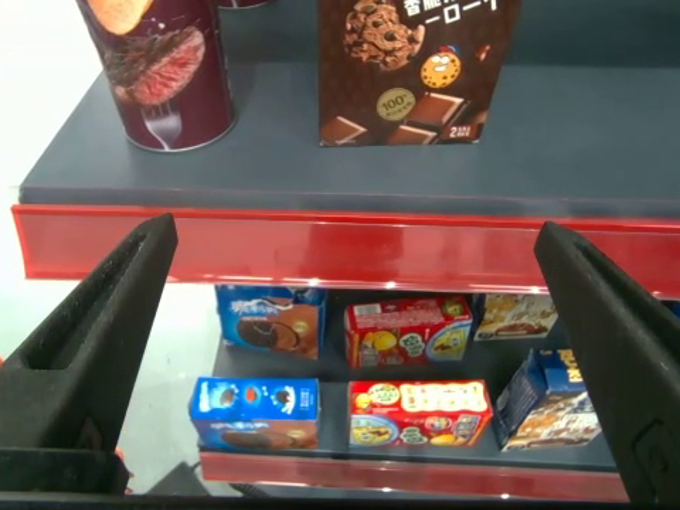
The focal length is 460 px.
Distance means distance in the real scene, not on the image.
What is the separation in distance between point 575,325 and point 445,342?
0.483 metres

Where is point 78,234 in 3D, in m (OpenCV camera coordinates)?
(-0.133, -0.010, 0.229)

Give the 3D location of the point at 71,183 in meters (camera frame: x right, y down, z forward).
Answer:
(-0.135, -0.036, 0.226)

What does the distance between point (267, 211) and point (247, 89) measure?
10.3 centimetres

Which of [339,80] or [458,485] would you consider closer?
[339,80]

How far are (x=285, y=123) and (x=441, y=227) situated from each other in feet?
0.352

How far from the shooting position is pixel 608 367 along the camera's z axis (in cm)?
9.8

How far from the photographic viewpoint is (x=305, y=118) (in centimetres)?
26.8

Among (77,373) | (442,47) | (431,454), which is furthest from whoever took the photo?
(431,454)

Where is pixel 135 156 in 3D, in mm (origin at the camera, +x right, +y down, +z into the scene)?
(-109, -52, 242)

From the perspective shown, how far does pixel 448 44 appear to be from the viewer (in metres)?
0.214

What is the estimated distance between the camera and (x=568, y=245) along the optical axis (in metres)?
0.118

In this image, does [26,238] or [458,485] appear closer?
[26,238]

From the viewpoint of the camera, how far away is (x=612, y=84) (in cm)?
30.0

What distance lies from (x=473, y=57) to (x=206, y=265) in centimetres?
16.6

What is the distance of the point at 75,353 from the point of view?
0.080m

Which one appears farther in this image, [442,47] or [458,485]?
[458,485]

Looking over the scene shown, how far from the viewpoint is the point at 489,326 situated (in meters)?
0.611

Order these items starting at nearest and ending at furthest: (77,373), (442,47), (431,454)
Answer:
(77,373) < (442,47) < (431,454)

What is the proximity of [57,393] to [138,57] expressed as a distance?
0.180 metres

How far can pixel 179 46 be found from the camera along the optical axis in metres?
0.207

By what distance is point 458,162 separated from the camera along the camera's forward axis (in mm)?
244

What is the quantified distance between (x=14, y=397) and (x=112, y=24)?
7.03 inches
